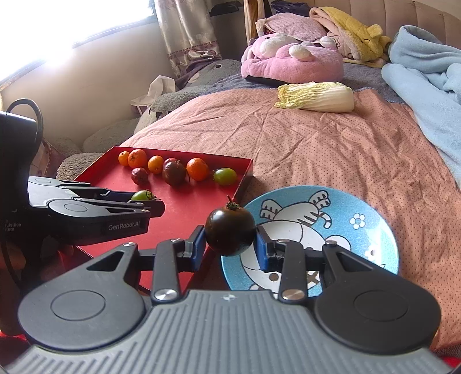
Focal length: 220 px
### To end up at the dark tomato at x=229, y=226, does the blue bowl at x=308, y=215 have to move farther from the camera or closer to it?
closer

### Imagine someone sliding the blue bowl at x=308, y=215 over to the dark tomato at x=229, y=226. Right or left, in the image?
left

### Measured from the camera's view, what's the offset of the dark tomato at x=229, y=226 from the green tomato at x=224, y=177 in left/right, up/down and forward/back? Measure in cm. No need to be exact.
1 right, then 3 down, then 20 back

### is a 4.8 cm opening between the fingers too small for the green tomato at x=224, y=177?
no

